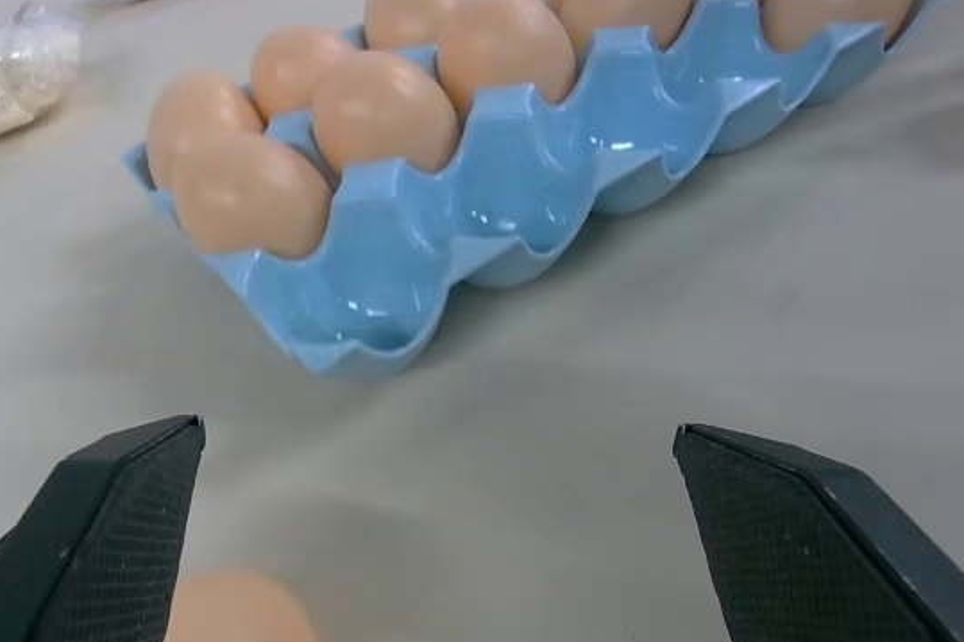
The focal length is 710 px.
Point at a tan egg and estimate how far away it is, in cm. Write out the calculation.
Pixel: (378, 106)
Edges: (312, 112), (453, 109)
Size in pixels = sqrt((453 - 312)**2 + (112 - 109)**2) = 141 px
Actual size ~ 4.1 cm
Depth = focal length * actual size / size in pixels = 710 * 4.1 / 141 = 20.6 cm
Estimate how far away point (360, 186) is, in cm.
18.8
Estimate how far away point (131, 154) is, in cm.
23.8
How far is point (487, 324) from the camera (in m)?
0.196
